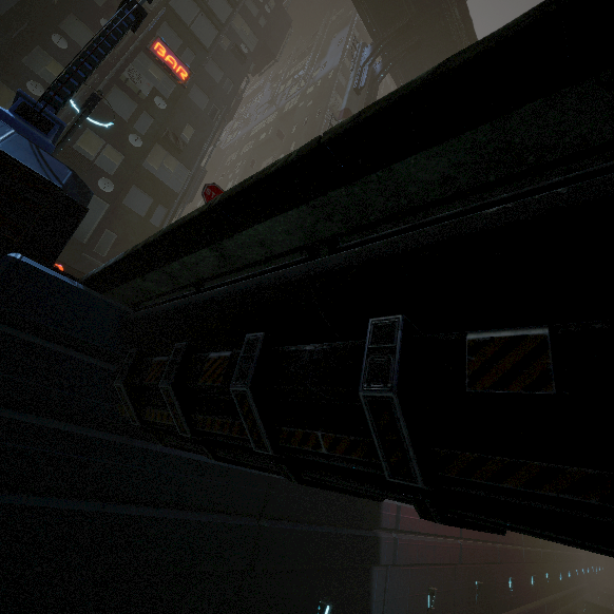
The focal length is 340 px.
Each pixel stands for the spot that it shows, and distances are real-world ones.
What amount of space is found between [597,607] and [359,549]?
4696 centimetres

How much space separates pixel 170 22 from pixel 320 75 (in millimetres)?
19731

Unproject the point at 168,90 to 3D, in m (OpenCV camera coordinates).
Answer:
(-7.57, -11.79, 18.12)

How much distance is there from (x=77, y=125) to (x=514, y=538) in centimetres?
2961

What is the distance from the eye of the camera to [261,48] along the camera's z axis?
91.0 feet

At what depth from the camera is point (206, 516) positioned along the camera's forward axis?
6.14 metres

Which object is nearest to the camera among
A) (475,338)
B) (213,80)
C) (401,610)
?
(475,338)

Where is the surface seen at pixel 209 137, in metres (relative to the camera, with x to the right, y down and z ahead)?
(-6.20, -10.71, 21.14)

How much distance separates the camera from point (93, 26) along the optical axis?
55.4 ft

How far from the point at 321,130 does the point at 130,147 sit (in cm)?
1707

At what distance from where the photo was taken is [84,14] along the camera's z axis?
54.6 ft

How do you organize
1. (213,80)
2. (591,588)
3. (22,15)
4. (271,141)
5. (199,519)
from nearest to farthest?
(199,519) → (22,15) → (213,80) → (271,141) → (591,588)

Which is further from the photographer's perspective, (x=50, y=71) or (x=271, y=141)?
(x=271, y=141)

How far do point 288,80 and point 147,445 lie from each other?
46.5 metres

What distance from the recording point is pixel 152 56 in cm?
1755

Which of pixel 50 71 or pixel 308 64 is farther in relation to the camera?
pixel 308 64

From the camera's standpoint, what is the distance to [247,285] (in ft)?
11.1

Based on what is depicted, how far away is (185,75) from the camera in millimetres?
18867

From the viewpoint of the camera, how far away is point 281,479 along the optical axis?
296 inches

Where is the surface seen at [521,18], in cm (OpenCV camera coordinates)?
(93, -126, 148)

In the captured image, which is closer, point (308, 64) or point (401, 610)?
point (401, 610)

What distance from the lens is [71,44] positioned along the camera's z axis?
1597cm

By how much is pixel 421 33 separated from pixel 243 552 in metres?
30.1
